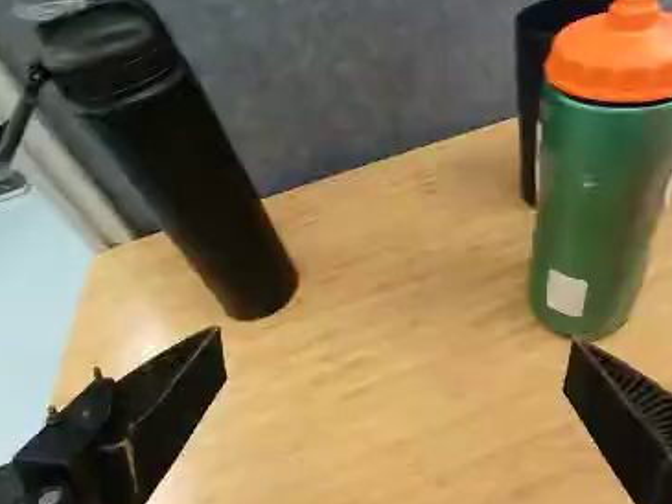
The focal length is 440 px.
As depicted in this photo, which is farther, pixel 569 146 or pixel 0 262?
pixel 0 262

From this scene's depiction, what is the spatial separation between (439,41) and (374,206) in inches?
7.91

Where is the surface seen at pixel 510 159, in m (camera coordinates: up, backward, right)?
(0.104, -0.468, 0.195)

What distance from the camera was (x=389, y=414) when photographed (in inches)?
11.98

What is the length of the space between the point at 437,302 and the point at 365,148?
0.26 metres

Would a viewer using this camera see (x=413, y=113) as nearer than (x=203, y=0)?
No

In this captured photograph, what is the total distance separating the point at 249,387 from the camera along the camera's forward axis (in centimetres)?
35.1

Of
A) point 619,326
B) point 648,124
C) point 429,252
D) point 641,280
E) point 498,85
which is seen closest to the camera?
point 648,124

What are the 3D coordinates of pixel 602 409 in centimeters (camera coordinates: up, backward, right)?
(-5.5, -14.3, 9.3)

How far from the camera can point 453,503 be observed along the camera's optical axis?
0.26 metres

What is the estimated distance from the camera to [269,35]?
442mm

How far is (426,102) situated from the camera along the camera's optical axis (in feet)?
1.71

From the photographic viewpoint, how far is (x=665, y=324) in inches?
11.44

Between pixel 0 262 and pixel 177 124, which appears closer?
pixel 177 124

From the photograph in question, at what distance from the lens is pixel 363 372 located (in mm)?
332

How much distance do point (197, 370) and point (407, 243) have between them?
0.923 ft

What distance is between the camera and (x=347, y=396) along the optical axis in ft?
1.06

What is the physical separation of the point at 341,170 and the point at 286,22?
0.18m

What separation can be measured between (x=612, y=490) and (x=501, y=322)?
129 mm

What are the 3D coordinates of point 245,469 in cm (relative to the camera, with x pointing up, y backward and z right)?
(-14.6, -30.6, -5.9)

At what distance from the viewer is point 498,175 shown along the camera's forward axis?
454mm

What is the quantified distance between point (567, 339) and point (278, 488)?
0.737ft

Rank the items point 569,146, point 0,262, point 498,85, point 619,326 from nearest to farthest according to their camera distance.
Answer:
point 569,146 → point 619,326 → point 498,85 → point 0,262
